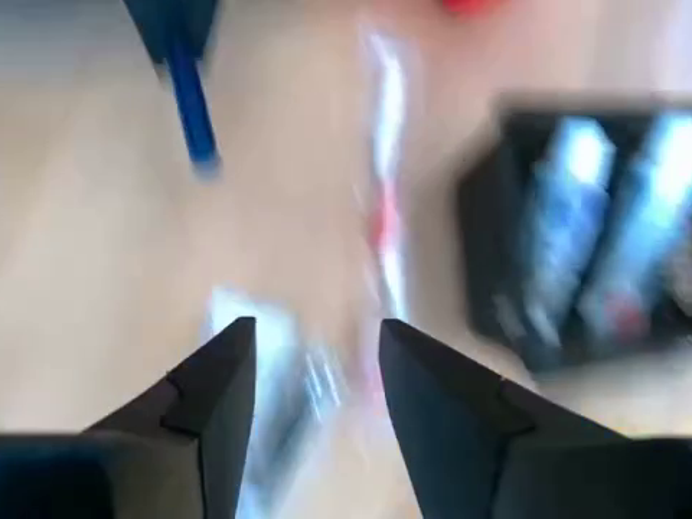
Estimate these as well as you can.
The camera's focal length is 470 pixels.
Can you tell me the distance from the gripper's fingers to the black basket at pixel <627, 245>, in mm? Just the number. 196
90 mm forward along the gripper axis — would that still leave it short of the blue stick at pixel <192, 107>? nope
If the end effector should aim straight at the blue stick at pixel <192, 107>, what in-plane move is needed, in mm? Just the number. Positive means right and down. [-40, -48]
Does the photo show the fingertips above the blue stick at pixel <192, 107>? nope
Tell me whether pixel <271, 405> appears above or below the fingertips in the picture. below
